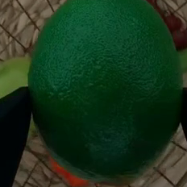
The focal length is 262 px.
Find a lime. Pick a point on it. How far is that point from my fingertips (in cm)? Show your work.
Where the fingertips would meet: pixel (109, 102), depth ≈ 11.0 cm
Lime: pixel (106, 80), depth ≈ 8.7 cm
Ahead = object depth - fingertip depth = 8.7 - 11.0 = -2.3 cm
Right of the fingertips ≈ -0.3 cm
Down from the fingertips ≈ -1.1 cm
Straight-line distance = sqrt(ahead^2 + right^2 + down^2) = sqrt((-2.3)^2 + (-0.3)^2 + (-1.1)^2) = 2.6 cm
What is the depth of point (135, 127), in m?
0.089
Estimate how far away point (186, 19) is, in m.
0.347
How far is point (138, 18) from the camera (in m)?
0.095
